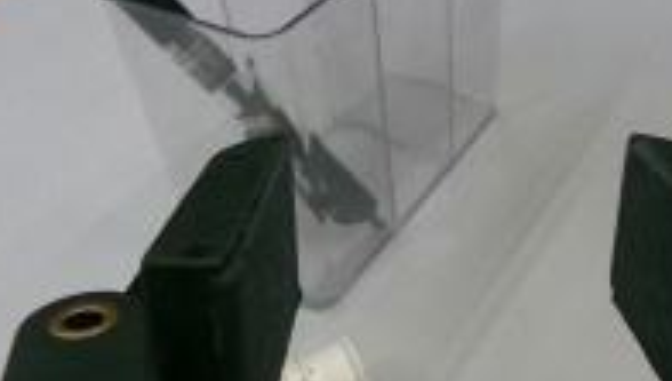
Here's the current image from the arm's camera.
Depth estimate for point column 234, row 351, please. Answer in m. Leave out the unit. 0.078
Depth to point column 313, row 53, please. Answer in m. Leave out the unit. 0.191
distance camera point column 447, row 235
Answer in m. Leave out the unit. 0.263
